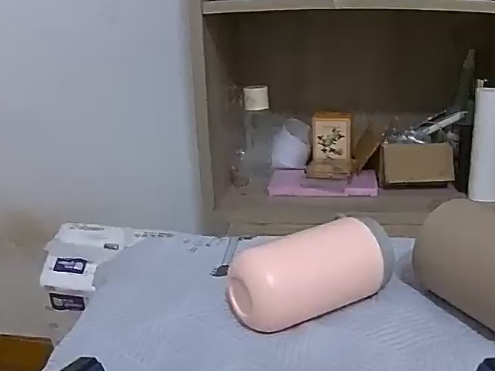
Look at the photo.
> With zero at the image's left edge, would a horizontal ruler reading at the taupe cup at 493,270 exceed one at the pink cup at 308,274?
yes
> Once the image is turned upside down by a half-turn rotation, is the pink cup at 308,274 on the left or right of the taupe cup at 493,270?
right
